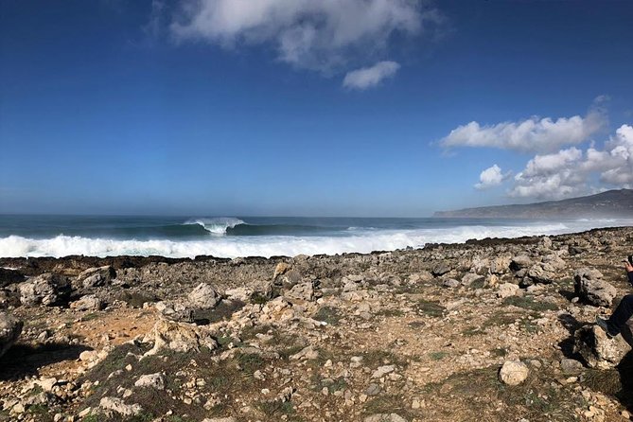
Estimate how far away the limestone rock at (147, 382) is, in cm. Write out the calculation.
Opposite edges: (134, 385), (164, 380)
Actual size ≈ 40.1 cm
Size in the image = √((164 - 134)² + (385 - 380)²) = 30 px
Focal length ≈ 400 px
Depth = focal length · actual size / size in the image = 400 · 40.1 / 30 = 534.7 cm
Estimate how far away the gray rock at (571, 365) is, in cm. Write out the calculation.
Opposite edges: (559, 363), (584, 368)
Actual size ≈ 32.2 cm
Size in the image = √((584 - 559)² + (368 - 363)²) = 25 px
Depth = focal length · actual size / size in the image = 400 · 32.2 / 25 = 515.2 cm
